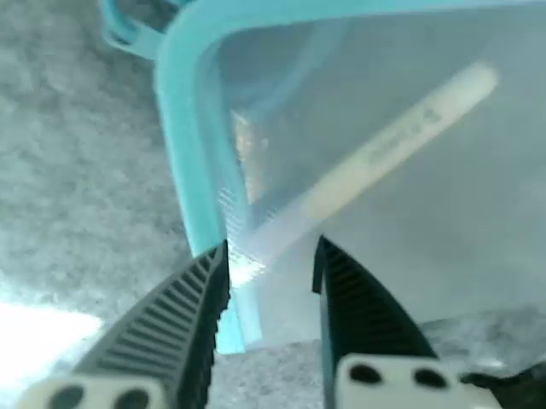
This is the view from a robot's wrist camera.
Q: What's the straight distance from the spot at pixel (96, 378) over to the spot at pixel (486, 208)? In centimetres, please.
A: 15.0
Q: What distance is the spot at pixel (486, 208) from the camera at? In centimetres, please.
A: 15.7
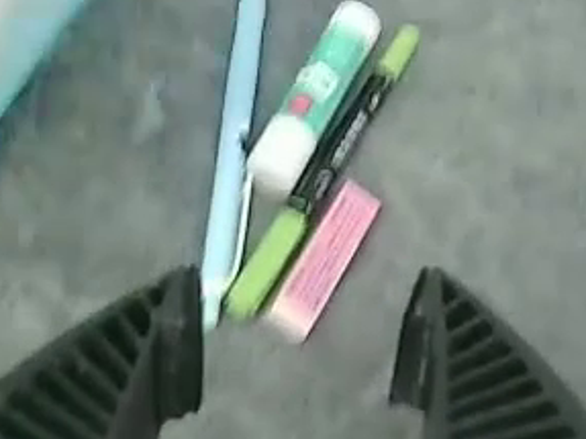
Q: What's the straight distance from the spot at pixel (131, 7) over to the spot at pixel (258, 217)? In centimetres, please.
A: 9.8
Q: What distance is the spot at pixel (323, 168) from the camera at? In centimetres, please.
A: 33.9
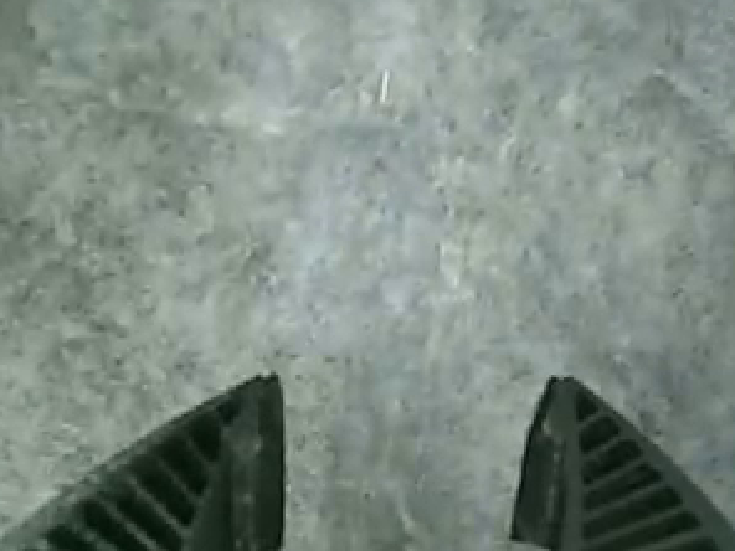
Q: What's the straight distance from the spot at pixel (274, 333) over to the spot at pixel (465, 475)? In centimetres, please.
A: 3.6
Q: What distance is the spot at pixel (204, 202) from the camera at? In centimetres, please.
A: 15.3
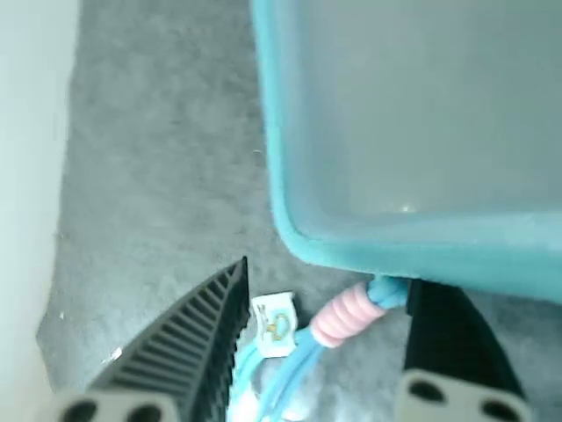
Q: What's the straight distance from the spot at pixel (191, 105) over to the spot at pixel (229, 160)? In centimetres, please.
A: 4.7
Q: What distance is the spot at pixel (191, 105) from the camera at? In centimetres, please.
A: 22.5
